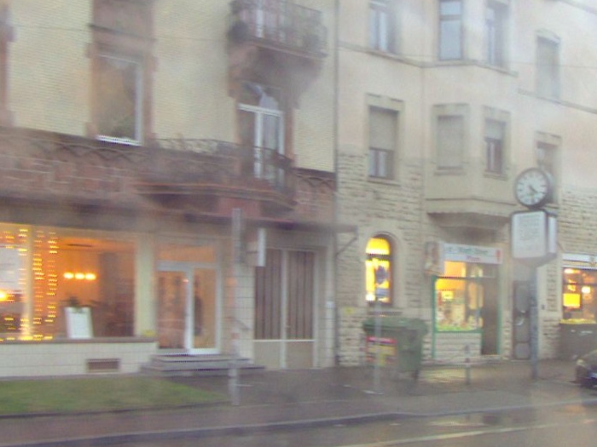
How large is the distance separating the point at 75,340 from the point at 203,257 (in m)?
4.94

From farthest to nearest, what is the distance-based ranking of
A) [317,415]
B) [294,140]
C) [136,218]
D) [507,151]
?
[507,151] → [294,140] → [136,218] → [317,415]

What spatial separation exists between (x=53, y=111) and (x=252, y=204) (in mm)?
5005

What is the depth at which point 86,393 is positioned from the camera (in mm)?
12901

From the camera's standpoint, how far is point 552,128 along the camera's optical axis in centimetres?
2975

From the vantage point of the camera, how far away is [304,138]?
2259 centimetres

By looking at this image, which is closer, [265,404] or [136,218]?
[265,404]

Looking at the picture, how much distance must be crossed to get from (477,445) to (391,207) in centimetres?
1458

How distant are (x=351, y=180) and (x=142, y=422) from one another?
1314 centimetres

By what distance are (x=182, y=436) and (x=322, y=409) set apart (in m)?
3.33

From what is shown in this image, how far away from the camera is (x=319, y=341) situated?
73.8ft

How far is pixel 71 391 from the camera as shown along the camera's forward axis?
1297 cm

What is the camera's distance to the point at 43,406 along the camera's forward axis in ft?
38.5

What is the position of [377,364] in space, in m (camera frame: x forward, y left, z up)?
(19.80, -1.86, -3.22)

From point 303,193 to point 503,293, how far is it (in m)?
8.63

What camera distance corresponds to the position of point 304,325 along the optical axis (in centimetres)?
2250

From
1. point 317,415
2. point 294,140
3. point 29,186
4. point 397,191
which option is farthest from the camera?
point 397,191

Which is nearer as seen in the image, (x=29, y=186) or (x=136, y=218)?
(x=29, y=186)

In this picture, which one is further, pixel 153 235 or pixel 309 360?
pixel 309 360

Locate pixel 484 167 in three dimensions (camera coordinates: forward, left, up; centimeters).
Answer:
(2580, -556, 157)

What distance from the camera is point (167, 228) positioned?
19.7m

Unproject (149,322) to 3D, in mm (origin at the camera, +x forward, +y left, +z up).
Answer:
(19772, 3557, -2261)

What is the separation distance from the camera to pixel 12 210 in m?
17.3
